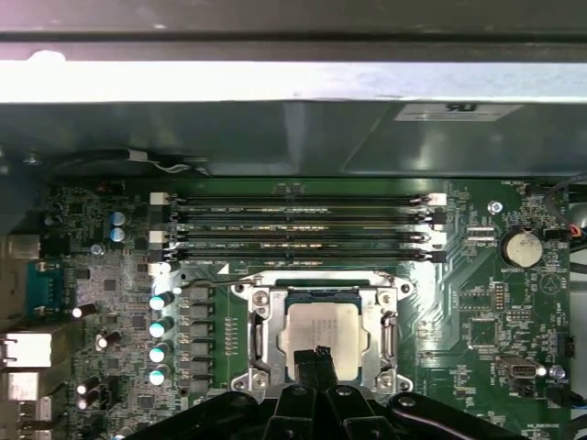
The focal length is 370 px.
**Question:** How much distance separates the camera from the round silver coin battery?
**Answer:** Roughly 20.2 cm

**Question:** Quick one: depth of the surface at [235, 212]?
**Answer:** Roughly 20.7 cm

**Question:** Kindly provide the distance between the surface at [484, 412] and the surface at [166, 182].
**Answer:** Roughly 22.6 cm

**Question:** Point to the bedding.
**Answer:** Not visible

